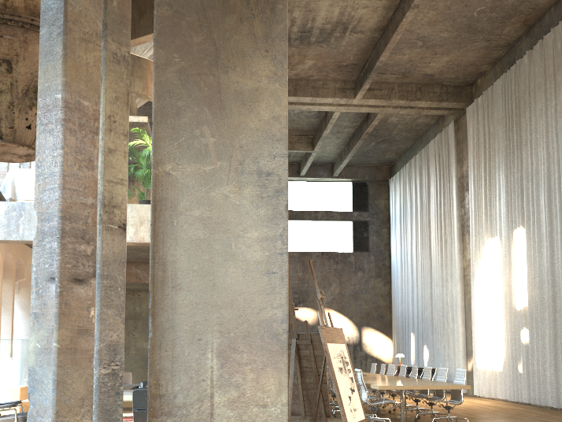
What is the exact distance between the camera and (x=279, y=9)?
234 inches

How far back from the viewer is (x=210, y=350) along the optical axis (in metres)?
5.31

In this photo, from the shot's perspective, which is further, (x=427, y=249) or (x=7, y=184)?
(x=427, y=249)

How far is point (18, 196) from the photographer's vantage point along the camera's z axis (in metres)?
13.2

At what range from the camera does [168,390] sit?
522 centimetres

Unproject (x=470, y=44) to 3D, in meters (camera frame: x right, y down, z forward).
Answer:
(4.96, -4.33, 18.79)

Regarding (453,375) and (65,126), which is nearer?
(65,126)

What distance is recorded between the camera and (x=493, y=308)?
18.8 meters

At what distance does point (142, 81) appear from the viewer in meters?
12.1

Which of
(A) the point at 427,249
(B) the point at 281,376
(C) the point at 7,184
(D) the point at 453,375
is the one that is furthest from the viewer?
(A) the point at 427,249

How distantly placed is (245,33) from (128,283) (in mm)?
14423

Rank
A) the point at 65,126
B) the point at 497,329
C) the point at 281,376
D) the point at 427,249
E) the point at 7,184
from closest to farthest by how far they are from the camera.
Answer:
the point at 65,126, the point at 281,376, the point at 7,184, the point at 497,329, the point at 427,249

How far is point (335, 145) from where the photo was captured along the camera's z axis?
27443mm

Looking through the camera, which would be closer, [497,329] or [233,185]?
[233,185]

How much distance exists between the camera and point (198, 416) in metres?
5.20

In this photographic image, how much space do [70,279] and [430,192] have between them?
21.0 metres

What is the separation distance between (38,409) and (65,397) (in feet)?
0.67

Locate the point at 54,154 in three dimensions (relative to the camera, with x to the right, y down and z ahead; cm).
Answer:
(-154, -38, 476)

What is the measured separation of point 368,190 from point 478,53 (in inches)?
464

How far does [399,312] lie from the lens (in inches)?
1086

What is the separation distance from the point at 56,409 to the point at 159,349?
1.05m

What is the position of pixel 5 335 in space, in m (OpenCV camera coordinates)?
(-6.05, 2.73, 14.90)

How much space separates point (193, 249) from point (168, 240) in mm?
205
